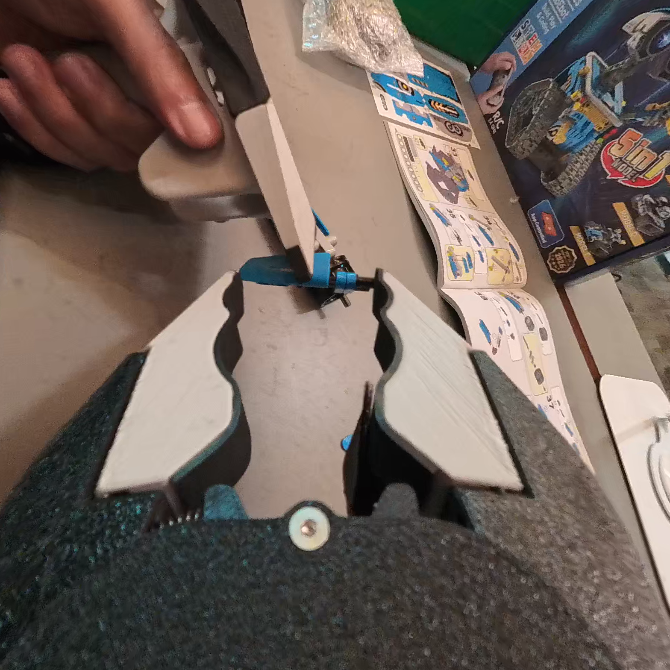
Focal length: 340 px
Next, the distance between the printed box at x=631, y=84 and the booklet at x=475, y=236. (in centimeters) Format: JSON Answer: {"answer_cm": 21}
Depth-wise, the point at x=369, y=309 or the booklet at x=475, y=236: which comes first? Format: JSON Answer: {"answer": "point at x=369, y=309"}
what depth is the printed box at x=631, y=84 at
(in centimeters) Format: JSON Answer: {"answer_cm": 33}
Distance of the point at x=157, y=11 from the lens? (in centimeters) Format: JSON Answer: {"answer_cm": 13}
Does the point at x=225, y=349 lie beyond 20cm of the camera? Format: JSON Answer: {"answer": false}
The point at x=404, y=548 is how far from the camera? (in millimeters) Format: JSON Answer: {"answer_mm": 53}
